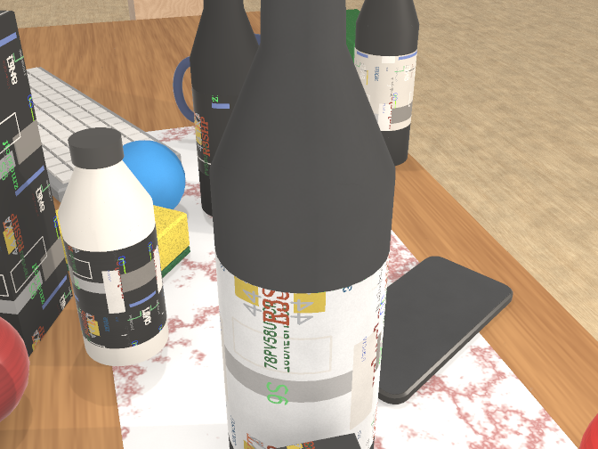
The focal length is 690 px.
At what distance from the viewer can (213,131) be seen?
57.3 cm

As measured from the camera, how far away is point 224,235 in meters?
0.28

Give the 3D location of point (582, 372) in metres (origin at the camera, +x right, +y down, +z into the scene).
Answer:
(0.183, 0.096, 0.448)

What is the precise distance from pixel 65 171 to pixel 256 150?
457 mm

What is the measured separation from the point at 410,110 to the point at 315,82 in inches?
18.22

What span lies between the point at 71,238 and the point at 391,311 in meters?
0.22

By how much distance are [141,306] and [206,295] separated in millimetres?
88

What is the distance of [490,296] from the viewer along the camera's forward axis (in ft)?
1.66

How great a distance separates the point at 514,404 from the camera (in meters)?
0.42

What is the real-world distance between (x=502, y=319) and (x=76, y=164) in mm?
307

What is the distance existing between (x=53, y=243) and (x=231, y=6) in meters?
0.22

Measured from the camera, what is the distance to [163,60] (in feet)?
3.31

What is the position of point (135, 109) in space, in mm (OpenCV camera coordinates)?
(-199, -140, 843)

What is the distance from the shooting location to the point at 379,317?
302mm

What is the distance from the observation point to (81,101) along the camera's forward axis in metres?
0.82

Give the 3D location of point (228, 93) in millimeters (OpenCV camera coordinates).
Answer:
(-57, -104, 555)

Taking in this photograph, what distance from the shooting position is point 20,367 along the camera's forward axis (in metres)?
0.39

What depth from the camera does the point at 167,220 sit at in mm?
539
